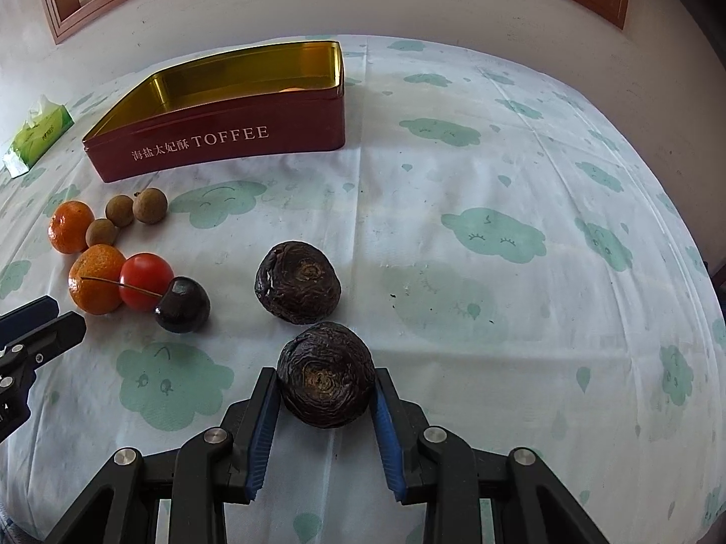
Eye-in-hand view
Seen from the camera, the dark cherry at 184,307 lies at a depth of 13.1cm.
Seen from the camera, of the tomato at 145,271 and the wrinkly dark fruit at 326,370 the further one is the tomato.
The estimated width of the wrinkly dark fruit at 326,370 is 3.5cm.
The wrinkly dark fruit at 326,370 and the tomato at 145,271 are 10.4cm apart.
